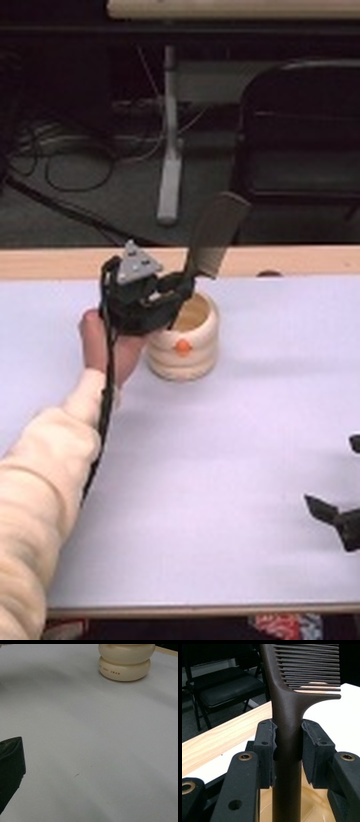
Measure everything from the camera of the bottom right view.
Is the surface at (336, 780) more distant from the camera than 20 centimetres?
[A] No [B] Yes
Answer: [A]
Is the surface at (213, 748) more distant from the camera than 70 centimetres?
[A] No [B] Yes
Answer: [A]
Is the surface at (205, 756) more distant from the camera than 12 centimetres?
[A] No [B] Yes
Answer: [B]
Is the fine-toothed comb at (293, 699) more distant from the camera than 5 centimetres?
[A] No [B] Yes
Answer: [B]
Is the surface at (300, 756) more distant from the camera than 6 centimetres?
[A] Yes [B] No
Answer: [A]
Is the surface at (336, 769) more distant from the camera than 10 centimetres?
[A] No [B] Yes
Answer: [A]
